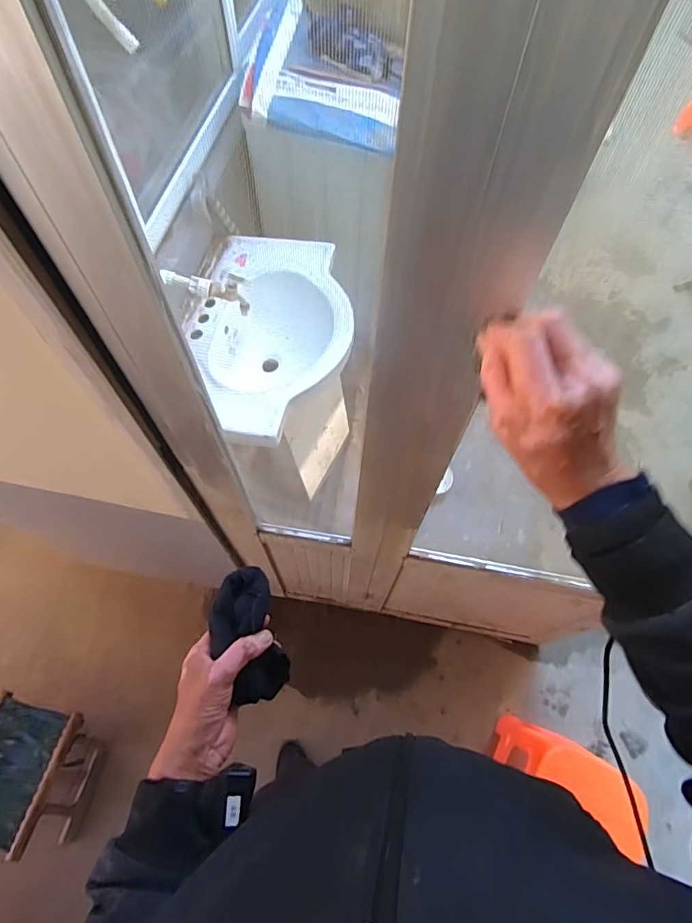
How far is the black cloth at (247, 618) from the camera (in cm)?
54.3
